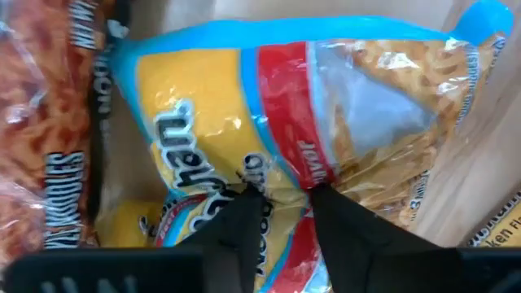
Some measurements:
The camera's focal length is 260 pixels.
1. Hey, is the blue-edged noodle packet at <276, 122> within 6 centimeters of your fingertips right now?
Yep
